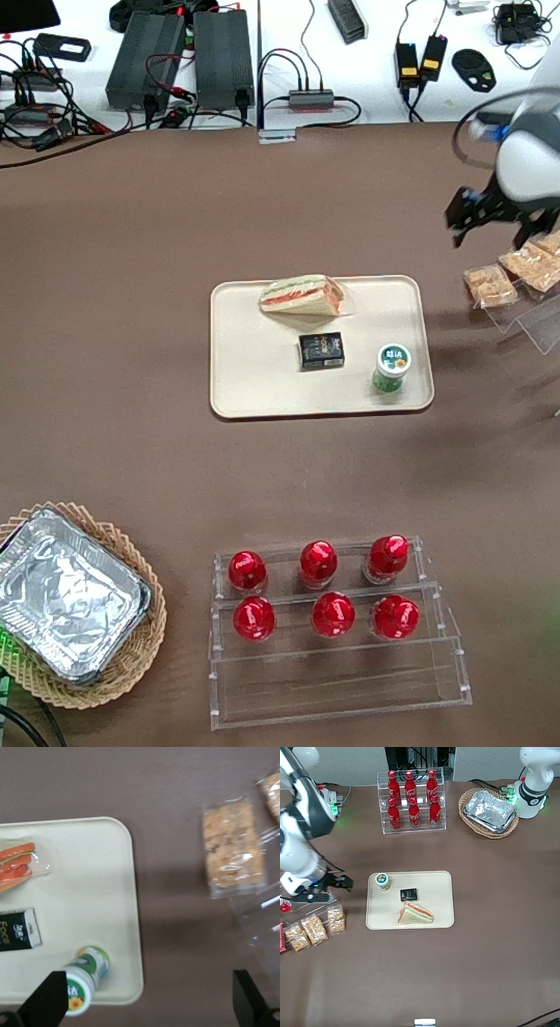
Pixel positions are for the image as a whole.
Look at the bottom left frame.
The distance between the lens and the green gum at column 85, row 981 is 34.1 cm.
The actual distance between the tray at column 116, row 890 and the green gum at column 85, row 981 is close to 12.2 cm.
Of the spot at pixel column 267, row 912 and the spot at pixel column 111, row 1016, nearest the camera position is the spot at pixel column 267, row 912.
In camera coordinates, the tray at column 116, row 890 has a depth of 39.5 cm.
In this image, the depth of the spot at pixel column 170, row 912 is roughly 38.8 cm.
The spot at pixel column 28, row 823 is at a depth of 39.3 cm.
